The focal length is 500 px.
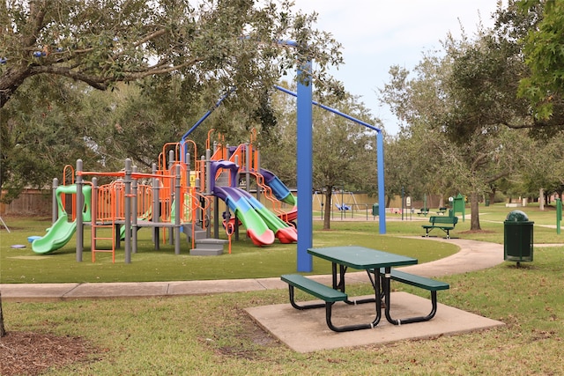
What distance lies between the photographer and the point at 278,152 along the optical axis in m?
25.9

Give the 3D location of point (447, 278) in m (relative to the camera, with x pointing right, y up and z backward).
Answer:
(2.91, -1.60, -8.82)

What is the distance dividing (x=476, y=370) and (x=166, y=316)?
369 centimetres

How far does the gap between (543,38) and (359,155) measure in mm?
17304

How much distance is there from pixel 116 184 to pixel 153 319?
26.6 feet

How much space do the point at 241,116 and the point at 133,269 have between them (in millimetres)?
4105

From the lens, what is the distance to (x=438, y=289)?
5539 mm

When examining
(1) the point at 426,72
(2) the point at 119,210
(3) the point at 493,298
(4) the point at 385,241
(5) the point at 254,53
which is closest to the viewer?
(5) the point at 254,53

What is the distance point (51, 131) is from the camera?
83.3 ft

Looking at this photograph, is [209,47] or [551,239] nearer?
[209,47]

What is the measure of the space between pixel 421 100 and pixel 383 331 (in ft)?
62.1

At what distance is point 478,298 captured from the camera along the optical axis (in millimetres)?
7059

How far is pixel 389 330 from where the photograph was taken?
5355mm

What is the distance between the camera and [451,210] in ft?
109

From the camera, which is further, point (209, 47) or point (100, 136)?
point (100, 136)

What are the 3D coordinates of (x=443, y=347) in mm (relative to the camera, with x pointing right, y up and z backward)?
(1542, -1521, -4770)

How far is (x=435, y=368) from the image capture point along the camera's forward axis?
4172 millimetres

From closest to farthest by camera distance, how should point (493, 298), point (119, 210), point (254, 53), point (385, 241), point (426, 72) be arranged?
point (254, 53), point (493, 298), point (119, 210), point (385, 241), point (426, 72)

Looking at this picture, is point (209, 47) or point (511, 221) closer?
point (209, 47)

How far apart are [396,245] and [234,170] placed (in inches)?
227

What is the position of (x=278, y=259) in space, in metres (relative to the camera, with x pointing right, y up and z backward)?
(-0.10, -1.74, -12.20)

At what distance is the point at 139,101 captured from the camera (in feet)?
84.9

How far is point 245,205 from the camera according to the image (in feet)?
49.4
